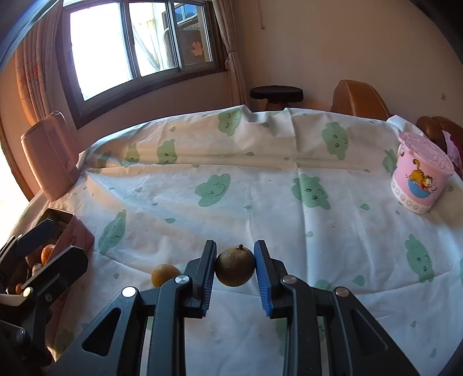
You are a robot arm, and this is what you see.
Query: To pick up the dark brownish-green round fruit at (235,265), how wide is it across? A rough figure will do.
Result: about 28 mm
